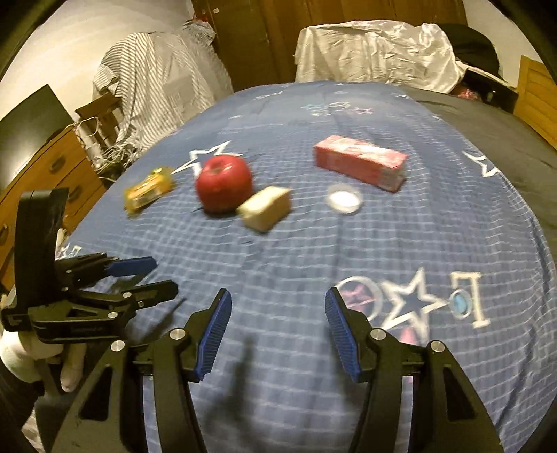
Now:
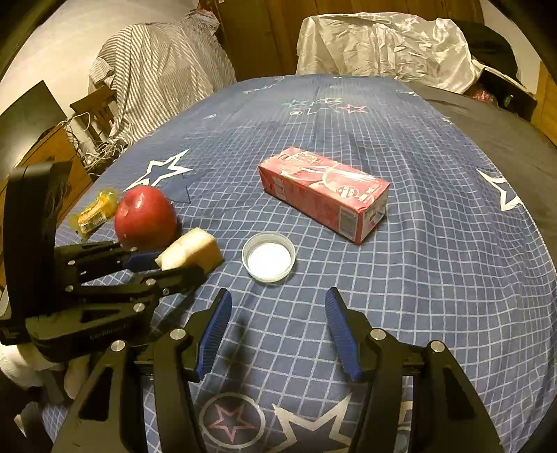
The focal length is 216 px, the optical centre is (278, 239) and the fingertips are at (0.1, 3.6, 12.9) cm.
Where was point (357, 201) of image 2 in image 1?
[391, 163]
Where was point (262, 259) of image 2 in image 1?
[340, 199]
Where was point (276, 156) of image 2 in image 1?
[325, 140]
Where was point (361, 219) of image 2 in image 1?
[395, 174]
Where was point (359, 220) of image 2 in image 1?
[394, 175]
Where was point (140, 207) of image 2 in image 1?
[229, 167]
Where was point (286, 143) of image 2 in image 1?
[320, 135]
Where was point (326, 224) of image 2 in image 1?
[370, 182]
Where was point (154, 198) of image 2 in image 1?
[238, 161]
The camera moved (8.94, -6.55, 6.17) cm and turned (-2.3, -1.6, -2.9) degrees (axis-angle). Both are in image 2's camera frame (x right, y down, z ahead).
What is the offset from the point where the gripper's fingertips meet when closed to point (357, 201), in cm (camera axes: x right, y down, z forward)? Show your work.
Same point in image 1: (391, 163)
Lens distortion: too large to triangulate
Depth by eye ≈ 15.8 cm
Right of the camera ≈ 6.1 cm
Down from the camera ≈ -2.9 cm
From the fingertips = (right, down, depth) - fingertips = (6.1, -2.9, 15.8) - (0.1, 3.6, 12.9) = (6.0, -6.5, 2.9) cm
Between the fingers? no
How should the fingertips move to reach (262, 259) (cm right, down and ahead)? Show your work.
Same point in image 1: (340, 199)
Lens distortion: small
Without the rotation = (340, 199) rotated by (2.3, 1.6, 2.9) degrees = (349, 193)
Shift in x = 349 - 262 = 87 px
Pixels from centre = 349 - 278 = 71 px
Depth = (focal length × move right - pixels from centre × move ahead) / shift = (216 × 8.94 - 71 × 6.17) / 87 = (1931.04 - 438.07) / 87 = 1492.97 / 87 = 17.2 cm
Right of the camera = (x - centre x) × depth / focal length = (262 - 278) × 17.2 / 216 = -1.3 cm
Down from the camera = (y - centre y) × depth / focal length = (259 - 239) × 17.2 / 216 = 1.6 cm
From the fingertips = (right, down, depth) - fingertips = (-1.3, 1.6, 17.2) - (0.1, 3.6, 12.9) = (-1.4, -2.0, 4.3) cm
Between the fingers? no
